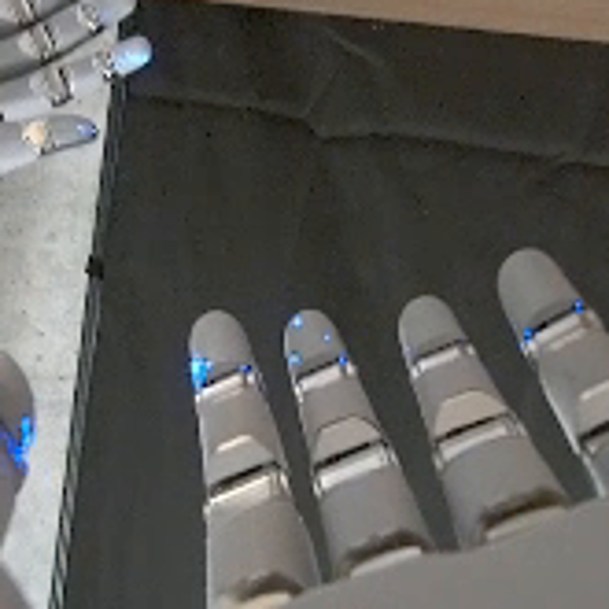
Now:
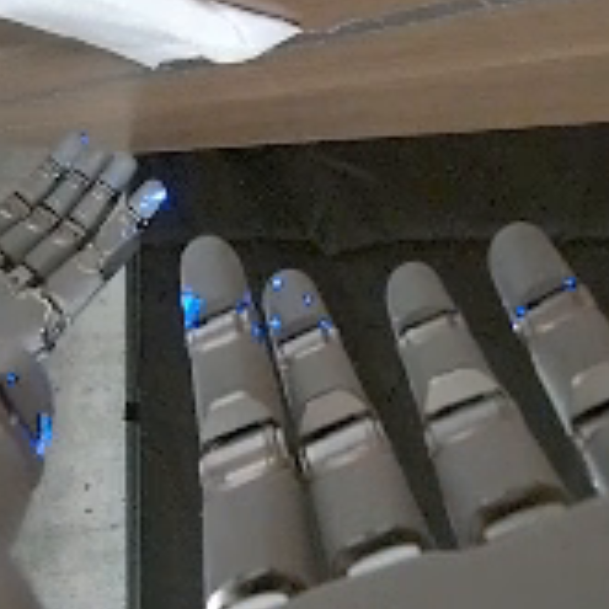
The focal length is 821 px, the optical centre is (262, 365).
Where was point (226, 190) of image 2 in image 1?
[221, 45]
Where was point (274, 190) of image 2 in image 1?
[272, 56]
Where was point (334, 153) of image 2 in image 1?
[342, 28]
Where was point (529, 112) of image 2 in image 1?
[554, 18]
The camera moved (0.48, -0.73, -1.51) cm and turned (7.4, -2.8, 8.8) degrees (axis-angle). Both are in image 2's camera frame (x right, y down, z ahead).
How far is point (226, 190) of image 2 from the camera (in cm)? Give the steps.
Match in image 1: (221, 45)
Lens distortion: small, but non-square pixels can throw off triangulation
Depth by eye ≈ 95.1 cm
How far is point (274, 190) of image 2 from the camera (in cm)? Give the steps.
Match in image 1: (272, 56)
Lens distortion: small, but non-square pixels can throw off triangulation
Depth by eye ≈ 88.3 cm
